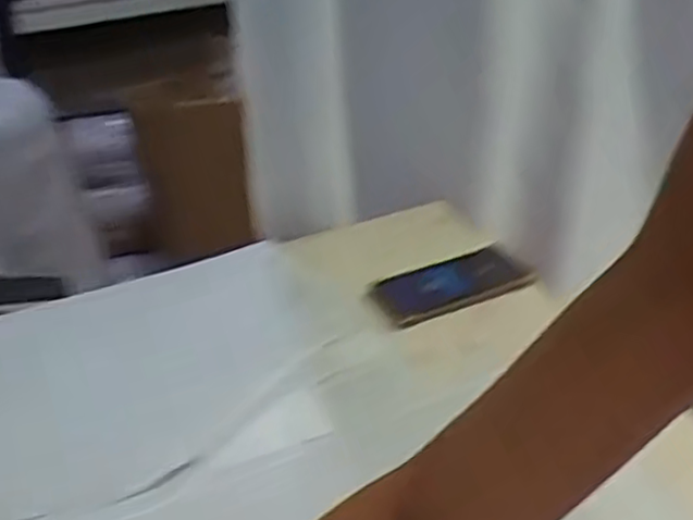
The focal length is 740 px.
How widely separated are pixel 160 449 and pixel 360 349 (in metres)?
0.22

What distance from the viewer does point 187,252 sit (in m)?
2.27

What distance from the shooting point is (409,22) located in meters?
1.00

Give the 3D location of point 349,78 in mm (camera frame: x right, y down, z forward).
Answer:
(4, -241, 982)

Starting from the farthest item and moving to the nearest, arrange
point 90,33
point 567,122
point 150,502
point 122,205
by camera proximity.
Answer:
point 122,205 > point 90,33 > point 567,122 > point 150,502

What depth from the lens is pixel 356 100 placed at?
0.99 meters

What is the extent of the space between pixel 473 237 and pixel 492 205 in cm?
5.2

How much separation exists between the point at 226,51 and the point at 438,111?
0.83 m

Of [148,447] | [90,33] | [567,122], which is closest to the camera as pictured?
[148,447]

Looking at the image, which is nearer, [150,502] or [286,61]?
[150,502]

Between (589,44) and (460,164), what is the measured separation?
236 millimetres

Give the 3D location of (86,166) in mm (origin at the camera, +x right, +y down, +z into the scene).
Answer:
(-697, -249, 1982)

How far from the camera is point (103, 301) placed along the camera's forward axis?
0.80m

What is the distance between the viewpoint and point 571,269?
43.47 inches

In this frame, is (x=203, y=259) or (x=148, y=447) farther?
(x=203, y=259)

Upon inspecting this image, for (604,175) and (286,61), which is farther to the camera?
(604,175)

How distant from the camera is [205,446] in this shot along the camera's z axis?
720mm

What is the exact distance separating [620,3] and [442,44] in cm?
24.3

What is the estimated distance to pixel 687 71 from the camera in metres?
1.07

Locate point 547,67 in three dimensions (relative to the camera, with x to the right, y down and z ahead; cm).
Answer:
(26.9, -25.6, 98.7)

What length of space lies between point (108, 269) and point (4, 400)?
1326mm

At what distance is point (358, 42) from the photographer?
95.6 centimetres

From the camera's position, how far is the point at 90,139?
80.07 inches
